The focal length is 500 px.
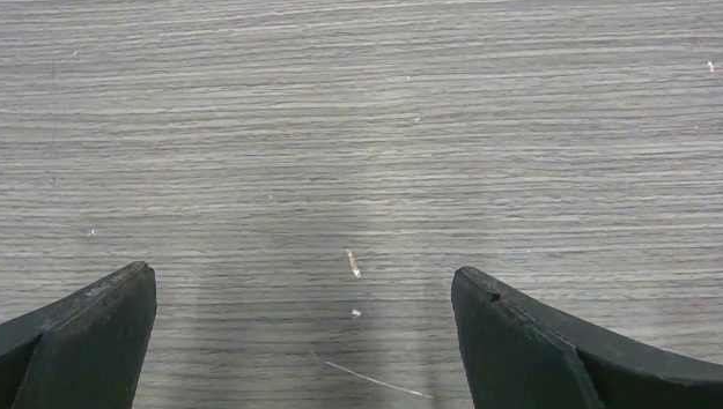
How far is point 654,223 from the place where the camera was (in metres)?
0.188

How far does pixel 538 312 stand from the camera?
4.22 inches

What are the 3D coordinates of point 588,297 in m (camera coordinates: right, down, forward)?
(0.077, 0.032, 0.178)

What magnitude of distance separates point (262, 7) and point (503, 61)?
0.106 metres

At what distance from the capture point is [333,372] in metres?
0.167

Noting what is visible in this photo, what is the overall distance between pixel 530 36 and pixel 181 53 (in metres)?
0.147

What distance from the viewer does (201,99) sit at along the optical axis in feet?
0.666

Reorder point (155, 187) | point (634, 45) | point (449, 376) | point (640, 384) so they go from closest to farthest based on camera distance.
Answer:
point (640, 384), point (449, 376), point (155, 187), point (634, 45)

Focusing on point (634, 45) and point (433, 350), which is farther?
point (634, 45)

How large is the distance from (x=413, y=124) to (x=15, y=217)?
0.162m

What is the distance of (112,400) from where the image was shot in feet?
0.362

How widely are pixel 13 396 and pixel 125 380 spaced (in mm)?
48

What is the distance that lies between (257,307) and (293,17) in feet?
0.414

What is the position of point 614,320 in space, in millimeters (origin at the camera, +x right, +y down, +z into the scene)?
(85, 39, 175)

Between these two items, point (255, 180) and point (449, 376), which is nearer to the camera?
point (449, 376)

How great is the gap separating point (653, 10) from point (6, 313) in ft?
0.929

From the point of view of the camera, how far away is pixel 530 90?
0.206 meters

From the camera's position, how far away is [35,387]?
7.8 centimetres

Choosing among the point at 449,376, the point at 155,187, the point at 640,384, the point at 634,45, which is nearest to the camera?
the point at 640,384

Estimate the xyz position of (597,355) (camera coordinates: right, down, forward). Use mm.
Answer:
(38, 24, 83)

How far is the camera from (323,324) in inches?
6.80

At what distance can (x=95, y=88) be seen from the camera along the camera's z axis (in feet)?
0.671
